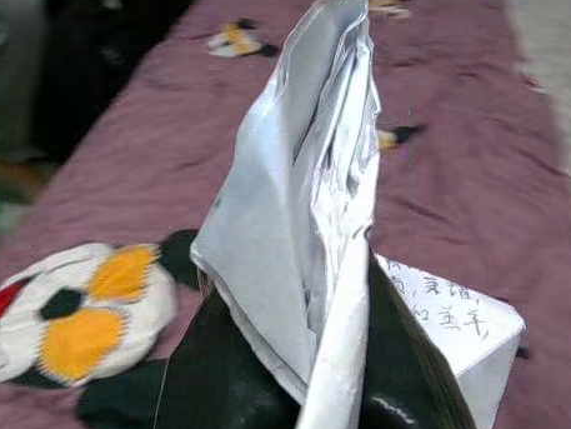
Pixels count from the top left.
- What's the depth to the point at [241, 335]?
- 0.060 m.
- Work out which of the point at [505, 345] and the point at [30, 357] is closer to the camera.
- The point at [505, 345].
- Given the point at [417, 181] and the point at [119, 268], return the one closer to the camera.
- The point at [119, 268].
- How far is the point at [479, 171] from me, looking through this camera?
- 0.634 m.
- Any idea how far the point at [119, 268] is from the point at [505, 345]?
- 0.419 m.
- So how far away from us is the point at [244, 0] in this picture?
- 0.987 m.
